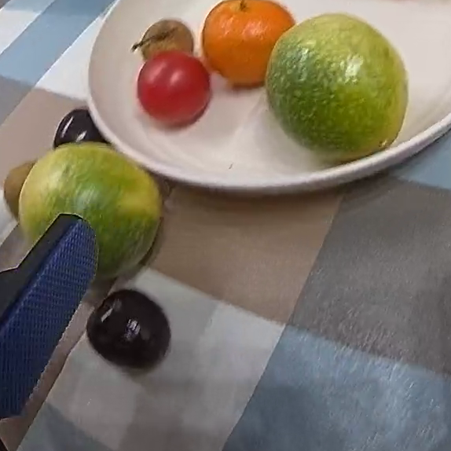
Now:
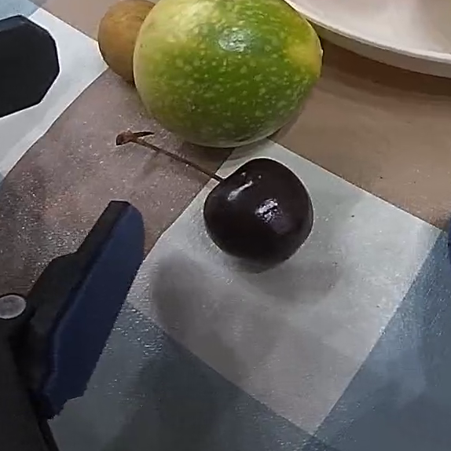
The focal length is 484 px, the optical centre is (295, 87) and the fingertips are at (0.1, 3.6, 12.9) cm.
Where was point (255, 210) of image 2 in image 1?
[122, 329]
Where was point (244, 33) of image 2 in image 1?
[82, 196]
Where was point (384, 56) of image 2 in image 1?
[212, 188]
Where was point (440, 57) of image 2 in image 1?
[263, 182]
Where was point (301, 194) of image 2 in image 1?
[158, 313]
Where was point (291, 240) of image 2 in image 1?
[155, 349]
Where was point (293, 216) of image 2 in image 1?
[152, 331]
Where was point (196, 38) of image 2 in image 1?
[50, 205]
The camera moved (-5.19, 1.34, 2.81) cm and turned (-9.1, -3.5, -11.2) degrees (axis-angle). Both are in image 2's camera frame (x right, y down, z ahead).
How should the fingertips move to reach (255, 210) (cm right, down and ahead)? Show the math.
Same point in image 1: (122, 329)
Lens distortion: too large to triangulate
Depth by eye ≈ 12.4 cm
Right of the camera = (x − centre x) × depth / focal length = (255 − 295) × 12.4 / 484 = -1.0 cm
Down from the camera = (y − centre y) × depth / focal length = (210 − 87) × 12.4 / 484 = 3.2 cm
Offset = (right, down, depth) − fingertips = (-1.0, 3.2, 12.4) − (0.1, 3.6, 12.9) = (-1.1, -0.4, -0.5) cm
Between the fingers? yes
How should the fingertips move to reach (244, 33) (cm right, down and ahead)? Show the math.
Same point in image 1: (82, 196)
Lens distortion: too large to triangulate
Depth by eye ≈ 12.9 cm
Right of the camera = (x − centre x) × depth / focal length = (244 − 295) × 12.9 / 484 = -1.4 cm
Down from the camera = (y − centre y) × depth / focal length = (33 − 87) × 12.9 / 484 = -1.4 cm
Offset = (right, down, depth) − fingertips = (-1.4, -1.4, 12.9) − (0.1, 3.6, 12.9) = (-1.5, -5.0, 0.0) cm
Between the fingers? no
